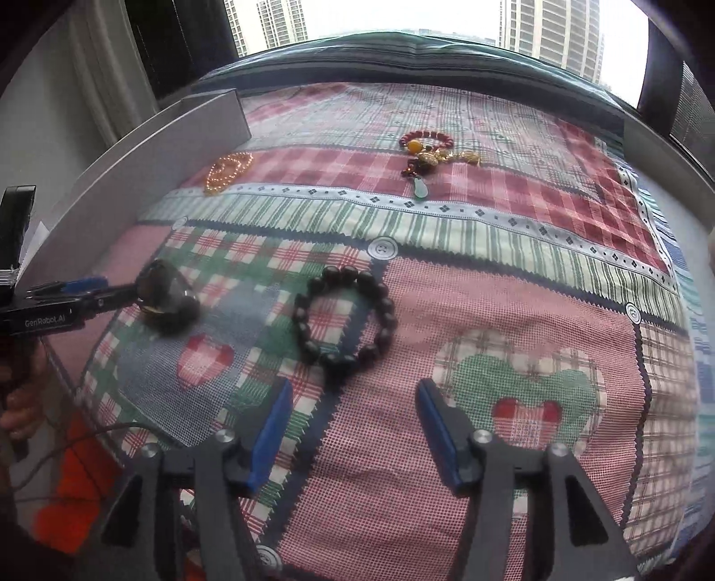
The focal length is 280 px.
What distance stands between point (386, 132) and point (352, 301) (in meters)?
0.276

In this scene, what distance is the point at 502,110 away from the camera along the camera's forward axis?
36.4 centimetres

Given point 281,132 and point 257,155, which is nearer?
point 257,155

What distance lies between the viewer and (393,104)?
37.8 centimetres

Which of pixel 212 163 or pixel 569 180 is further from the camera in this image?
pixel 212 163

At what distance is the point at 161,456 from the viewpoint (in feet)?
0.198

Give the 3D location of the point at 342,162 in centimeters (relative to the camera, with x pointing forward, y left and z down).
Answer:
(28.4, 1.1, -16.8)

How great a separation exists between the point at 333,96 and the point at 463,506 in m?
0.634

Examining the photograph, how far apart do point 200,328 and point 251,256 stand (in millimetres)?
75

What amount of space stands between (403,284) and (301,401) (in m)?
0.103

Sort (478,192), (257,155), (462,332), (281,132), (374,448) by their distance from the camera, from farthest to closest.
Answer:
(281,132) → (257,155) → (478,192) → (462,332) → (374,448)

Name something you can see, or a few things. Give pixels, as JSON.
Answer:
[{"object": "dark bead bracelet", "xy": [344, 323]}]

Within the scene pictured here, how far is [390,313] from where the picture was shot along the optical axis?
17.4 centimetres

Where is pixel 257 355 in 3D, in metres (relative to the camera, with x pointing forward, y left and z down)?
(0.173, 0.063, 0.031)

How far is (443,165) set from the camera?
10.32 inches

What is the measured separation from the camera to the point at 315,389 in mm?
157

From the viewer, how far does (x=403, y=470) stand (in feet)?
0.420

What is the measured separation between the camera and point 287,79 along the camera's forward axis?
49.8 centimetres
